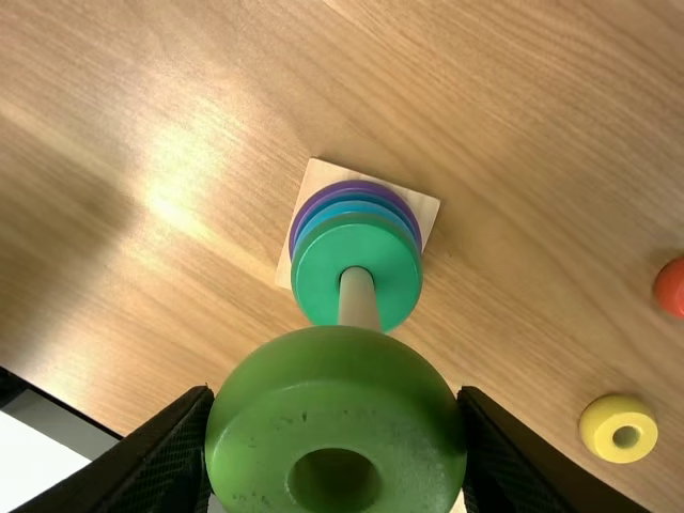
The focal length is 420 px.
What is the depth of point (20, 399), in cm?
34.5
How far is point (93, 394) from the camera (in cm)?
31.7
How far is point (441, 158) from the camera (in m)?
0.26
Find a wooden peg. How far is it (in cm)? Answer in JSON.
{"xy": [358, 305], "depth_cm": 14.7}
